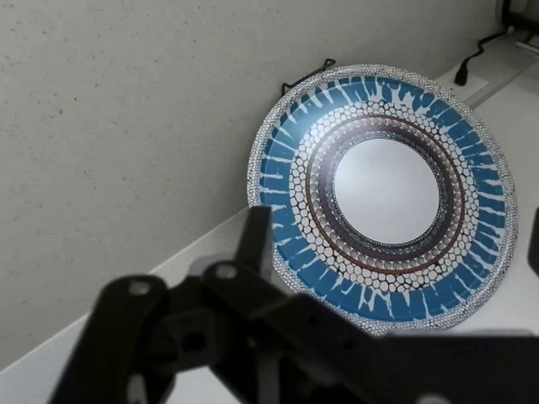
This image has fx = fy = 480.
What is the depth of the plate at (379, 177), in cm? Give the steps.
Real span: about 42.3 cm
Edges: (259, 129), (508, 265)
Span in the image = sqrt((508 - 259)^2 + (265 - 129)^2) = 284 px
Distance from the camera = focal length * real span / span in the image = 480 * 42.3 / 284 = 71.5 cm
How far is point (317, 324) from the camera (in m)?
0.09
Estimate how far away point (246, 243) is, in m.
0.13
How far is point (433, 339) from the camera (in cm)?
9.2
